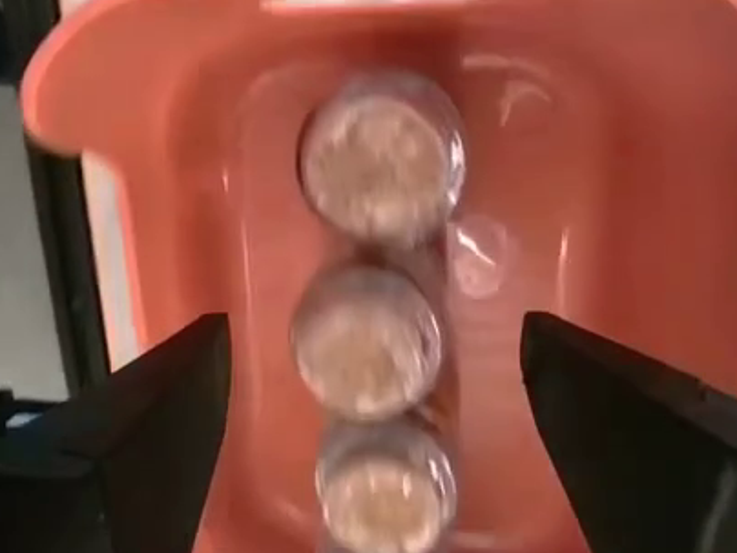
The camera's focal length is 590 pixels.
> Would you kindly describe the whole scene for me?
An orange-red plastic tray or bin with rounded corners fills most of the view, and three clear round objects with pale tan tops or contents stand in a row inside it. Two black gripper fingers reach in from the lower left and lower right. Along the left edge, some dark and grey shapes can be seen outside the tray.
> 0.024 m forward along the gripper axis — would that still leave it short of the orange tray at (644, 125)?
Yes.
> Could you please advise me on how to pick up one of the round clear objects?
Grip it gently by its sides and lift it straight up, taking care not to knock its neighbours.
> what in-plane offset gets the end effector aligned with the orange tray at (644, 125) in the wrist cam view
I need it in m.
0.074 m right, 0.029 m up.
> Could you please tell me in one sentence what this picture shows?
It shows a slightly blurry view, from above, of three clear round containers with pale tan tops or contents, lined up in an orange-red plastic tray or bin between two dark gripper fingers.
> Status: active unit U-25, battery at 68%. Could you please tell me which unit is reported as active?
Unit U-25.
